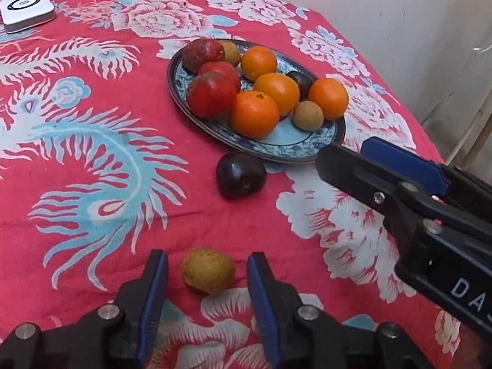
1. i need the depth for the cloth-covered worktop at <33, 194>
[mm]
136 millimetres
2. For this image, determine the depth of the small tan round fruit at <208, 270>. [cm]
12 centimetres
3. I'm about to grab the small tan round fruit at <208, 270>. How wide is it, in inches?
1 inch
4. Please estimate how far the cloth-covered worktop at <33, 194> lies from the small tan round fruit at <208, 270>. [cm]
10 centimetres
